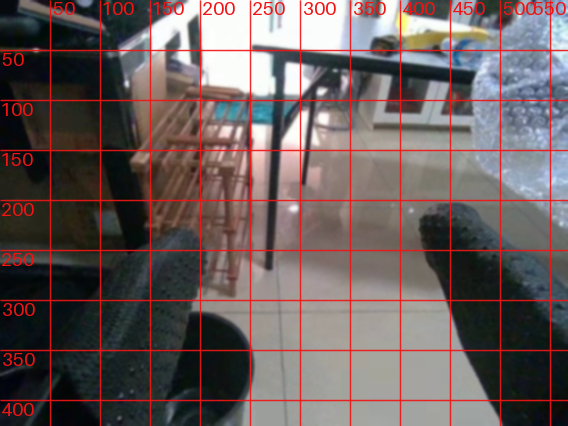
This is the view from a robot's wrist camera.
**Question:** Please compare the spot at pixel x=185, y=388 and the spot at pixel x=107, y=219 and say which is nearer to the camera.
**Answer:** the spot at pixel x=185, y=388

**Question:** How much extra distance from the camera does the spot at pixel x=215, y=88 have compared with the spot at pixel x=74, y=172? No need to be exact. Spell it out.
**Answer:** twenty centimetres

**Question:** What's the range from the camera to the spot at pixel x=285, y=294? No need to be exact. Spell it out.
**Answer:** one hundred two centimetres

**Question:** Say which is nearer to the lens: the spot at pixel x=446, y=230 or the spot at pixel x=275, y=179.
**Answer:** the spot at pixel x=446, y=230

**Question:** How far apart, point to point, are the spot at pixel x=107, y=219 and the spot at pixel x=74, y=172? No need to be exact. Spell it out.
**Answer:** sixteen centimetres

